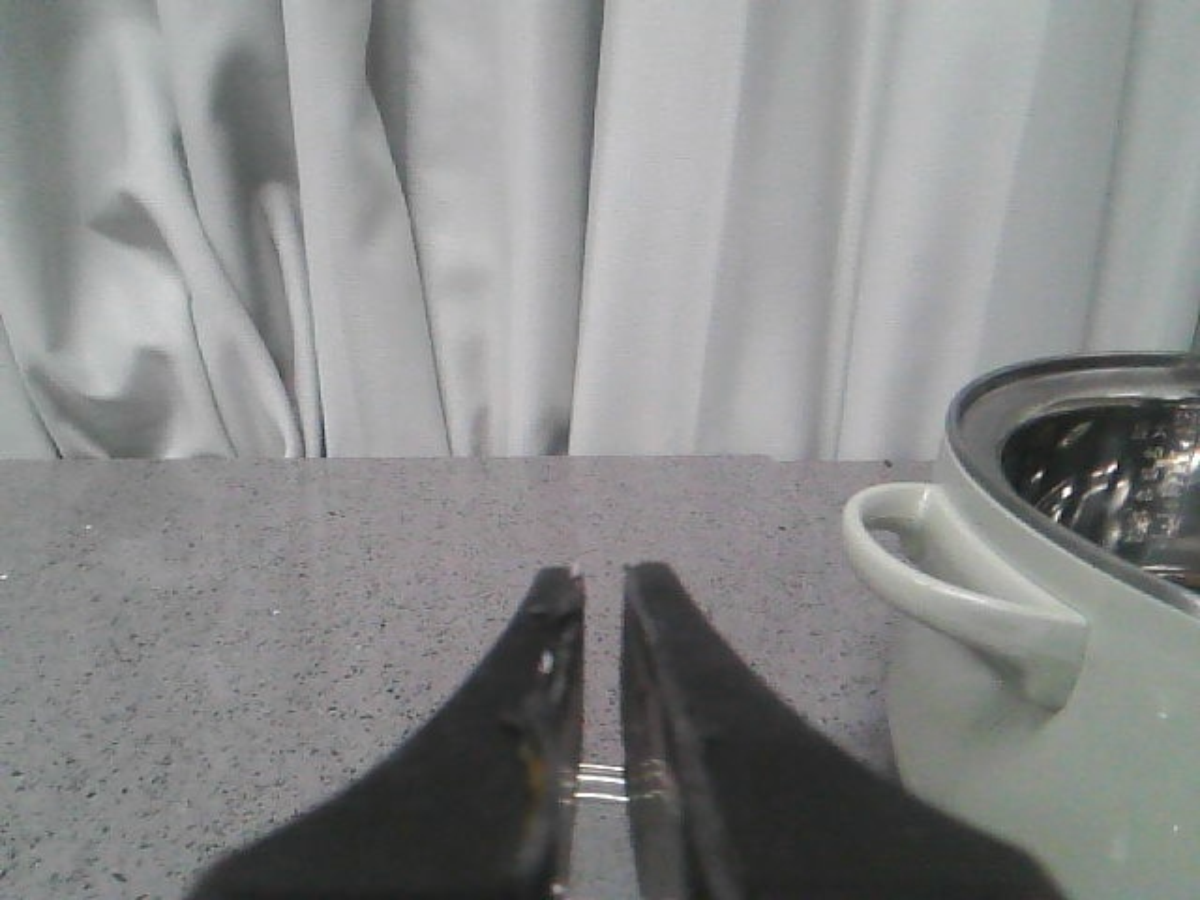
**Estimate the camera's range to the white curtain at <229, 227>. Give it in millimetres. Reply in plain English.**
Relative to the camera, the white curtain at <229, 227> sits at a depth of 550 millimeters.

